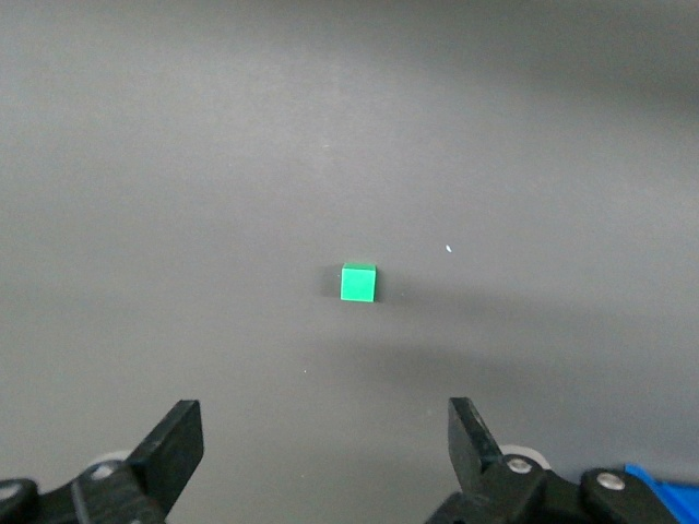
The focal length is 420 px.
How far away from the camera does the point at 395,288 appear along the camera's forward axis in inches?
19.29

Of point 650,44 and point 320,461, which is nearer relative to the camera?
point 650,44

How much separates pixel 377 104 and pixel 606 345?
1.253 ft

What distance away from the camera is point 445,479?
530 mm

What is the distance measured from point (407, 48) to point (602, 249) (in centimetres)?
30.8

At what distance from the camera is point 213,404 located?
1.721 ft

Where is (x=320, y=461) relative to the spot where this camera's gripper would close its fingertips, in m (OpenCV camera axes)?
(-0.031, 0.183, 0.368)

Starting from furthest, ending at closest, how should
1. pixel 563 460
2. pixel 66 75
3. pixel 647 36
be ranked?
pixel 563 460, pixel 66 75, pixel 647 36

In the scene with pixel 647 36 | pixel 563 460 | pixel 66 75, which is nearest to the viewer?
pixel 647 36

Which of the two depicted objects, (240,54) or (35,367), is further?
(35,367)

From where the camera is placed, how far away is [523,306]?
1.599ft

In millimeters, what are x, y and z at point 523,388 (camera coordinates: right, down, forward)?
(205, 145, 505)

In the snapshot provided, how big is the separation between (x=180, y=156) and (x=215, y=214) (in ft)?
0.244

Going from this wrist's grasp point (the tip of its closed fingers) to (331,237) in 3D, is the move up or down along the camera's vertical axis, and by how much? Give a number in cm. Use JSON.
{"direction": "up", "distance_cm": 9.6}

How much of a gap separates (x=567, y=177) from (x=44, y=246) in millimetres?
606

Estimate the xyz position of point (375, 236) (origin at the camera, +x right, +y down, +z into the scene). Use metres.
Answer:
(0.025, -0.034, 0.481)

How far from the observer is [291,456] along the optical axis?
0.533 m

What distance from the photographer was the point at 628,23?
43.1cm

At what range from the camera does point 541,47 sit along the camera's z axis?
438 millimetres

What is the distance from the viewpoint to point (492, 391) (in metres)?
0.507

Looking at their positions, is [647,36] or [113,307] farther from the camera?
[113,307]

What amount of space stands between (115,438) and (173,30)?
495mm

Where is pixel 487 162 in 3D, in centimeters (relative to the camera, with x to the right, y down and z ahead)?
(14.7, -11.4, 46.1)

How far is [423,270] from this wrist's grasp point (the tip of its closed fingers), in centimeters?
33.8

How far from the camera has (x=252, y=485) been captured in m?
0.542

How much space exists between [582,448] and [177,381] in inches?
19.89

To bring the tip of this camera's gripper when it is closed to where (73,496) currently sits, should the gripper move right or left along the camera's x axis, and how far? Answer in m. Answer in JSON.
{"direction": "left", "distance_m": 0.055}
